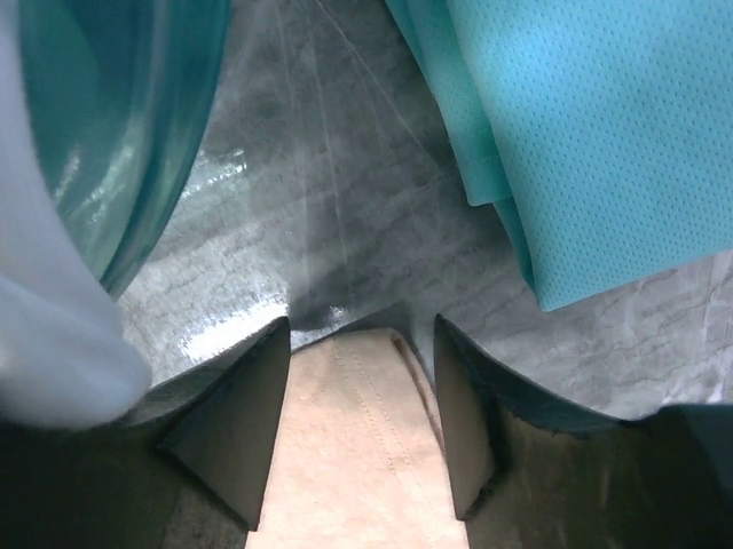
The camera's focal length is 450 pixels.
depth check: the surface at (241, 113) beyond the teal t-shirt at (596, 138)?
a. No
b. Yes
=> b
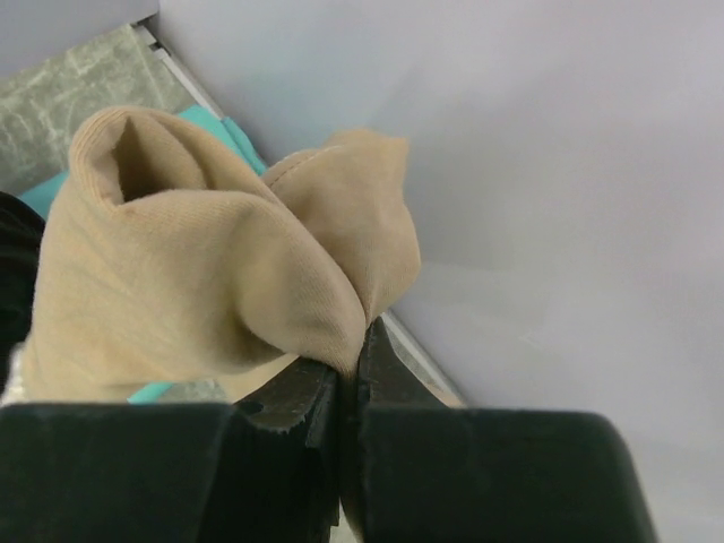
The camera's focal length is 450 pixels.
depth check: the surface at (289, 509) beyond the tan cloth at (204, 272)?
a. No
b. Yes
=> a
